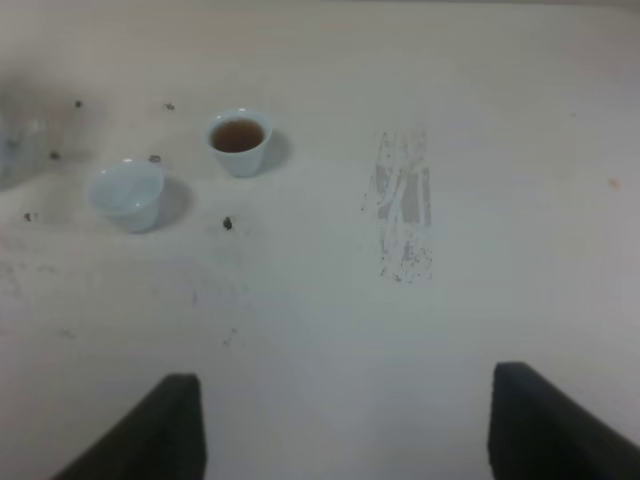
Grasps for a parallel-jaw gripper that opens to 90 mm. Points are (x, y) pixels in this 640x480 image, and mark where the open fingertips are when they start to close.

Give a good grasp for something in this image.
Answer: [[193, 153], [287, 148]]

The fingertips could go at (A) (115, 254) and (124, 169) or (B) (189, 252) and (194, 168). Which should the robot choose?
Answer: A

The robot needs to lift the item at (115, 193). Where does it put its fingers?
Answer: [[77, 216], [172, 177]]

